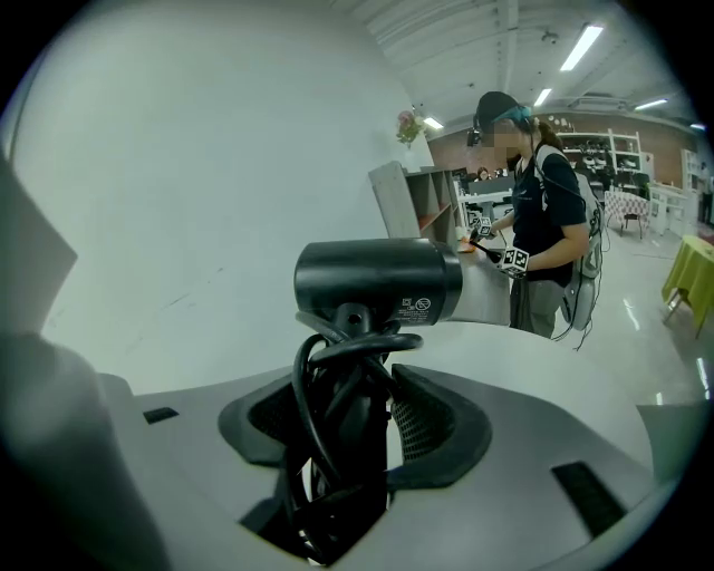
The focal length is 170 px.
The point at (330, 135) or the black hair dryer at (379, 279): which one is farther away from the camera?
point at (330, 135)
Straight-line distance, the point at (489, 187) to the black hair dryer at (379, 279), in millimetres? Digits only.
3679
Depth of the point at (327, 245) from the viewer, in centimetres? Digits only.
12.9
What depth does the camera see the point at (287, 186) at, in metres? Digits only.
0.364
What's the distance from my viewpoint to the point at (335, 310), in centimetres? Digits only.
11.7
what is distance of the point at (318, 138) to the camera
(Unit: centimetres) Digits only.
41.0
